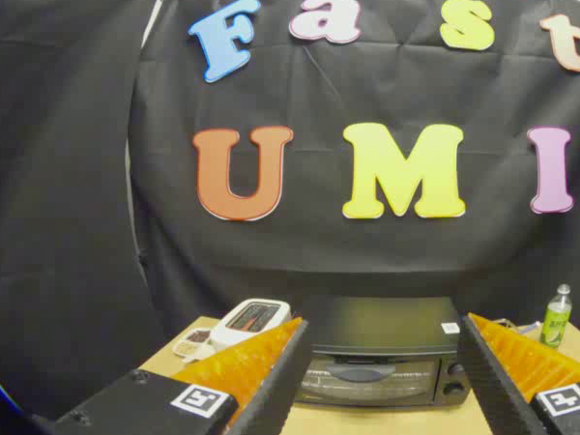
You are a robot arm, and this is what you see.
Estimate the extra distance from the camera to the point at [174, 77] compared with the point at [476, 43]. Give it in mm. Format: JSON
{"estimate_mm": 228}
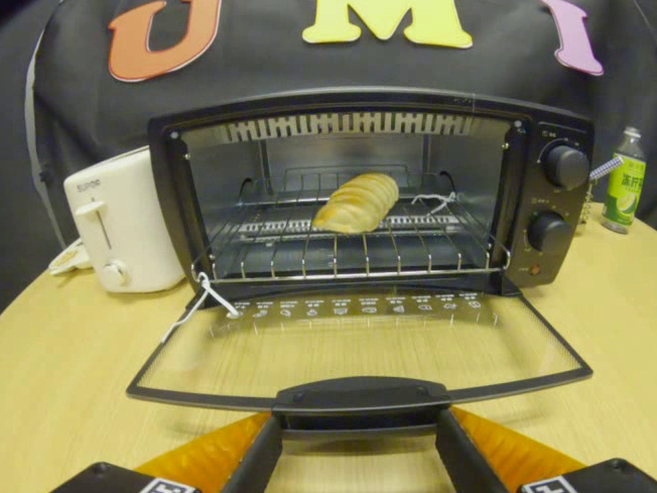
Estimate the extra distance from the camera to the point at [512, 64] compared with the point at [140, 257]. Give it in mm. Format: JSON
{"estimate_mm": 235}
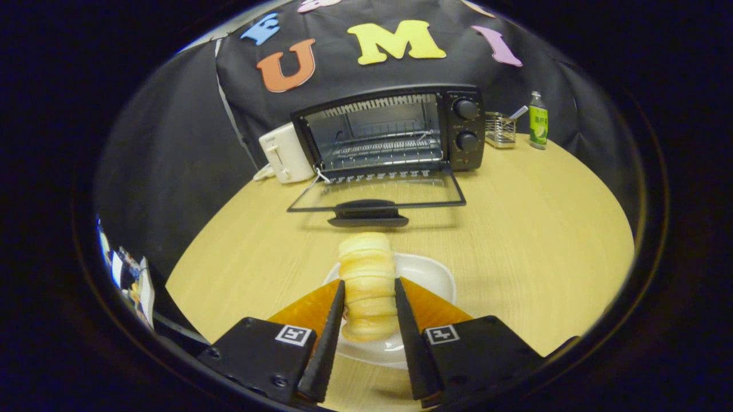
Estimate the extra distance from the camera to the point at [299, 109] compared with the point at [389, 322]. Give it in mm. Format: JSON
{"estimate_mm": 157}
